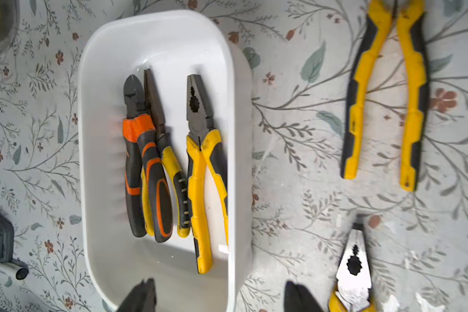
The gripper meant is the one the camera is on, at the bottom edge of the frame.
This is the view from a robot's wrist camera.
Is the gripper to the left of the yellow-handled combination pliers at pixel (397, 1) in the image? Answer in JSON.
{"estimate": true}
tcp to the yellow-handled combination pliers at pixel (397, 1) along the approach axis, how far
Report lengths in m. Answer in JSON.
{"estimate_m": 0.156}
